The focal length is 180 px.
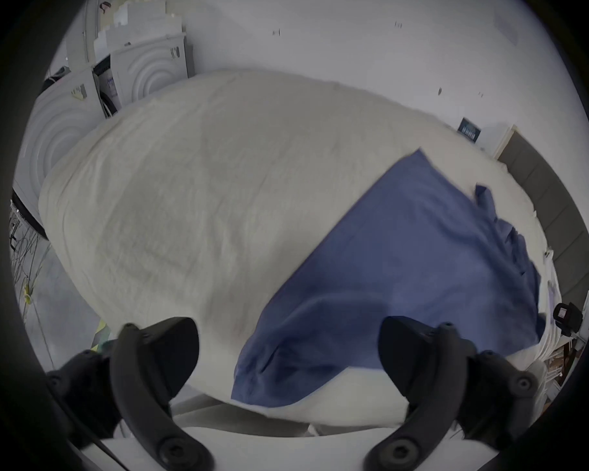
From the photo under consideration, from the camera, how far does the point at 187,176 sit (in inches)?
8.66

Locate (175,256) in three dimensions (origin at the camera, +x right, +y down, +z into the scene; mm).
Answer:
(-122, 22, 161)

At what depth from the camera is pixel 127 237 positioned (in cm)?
16.2

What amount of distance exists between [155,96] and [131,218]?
2.347 feet

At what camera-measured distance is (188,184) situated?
0.213 metres

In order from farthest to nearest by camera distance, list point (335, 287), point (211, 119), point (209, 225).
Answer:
point (211, 119) > point (209, 225) > point (335, 287)

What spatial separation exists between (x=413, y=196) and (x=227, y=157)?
0.292 metres

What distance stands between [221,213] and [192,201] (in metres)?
0.046

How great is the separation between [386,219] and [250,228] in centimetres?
16.6

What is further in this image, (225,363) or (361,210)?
(361,210)

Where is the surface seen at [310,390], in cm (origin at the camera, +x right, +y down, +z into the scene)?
(1.5, 13.1, 11.8)

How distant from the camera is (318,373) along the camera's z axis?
0.128 meters

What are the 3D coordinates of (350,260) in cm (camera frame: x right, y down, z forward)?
(5.7, 2.6, 18.1)

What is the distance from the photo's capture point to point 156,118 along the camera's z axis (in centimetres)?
32.5

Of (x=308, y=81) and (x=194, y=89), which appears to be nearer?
(x=194, y=89)

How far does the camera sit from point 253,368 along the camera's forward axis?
12.0cm

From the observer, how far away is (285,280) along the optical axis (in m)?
0.165

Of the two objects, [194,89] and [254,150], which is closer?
[254,150]

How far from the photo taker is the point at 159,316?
0.128 m

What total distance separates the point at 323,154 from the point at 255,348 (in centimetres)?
27.2

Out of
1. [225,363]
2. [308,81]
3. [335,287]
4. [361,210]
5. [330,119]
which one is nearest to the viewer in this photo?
[225,363]

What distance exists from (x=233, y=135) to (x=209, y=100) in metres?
0.256

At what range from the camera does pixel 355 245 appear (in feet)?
0.628
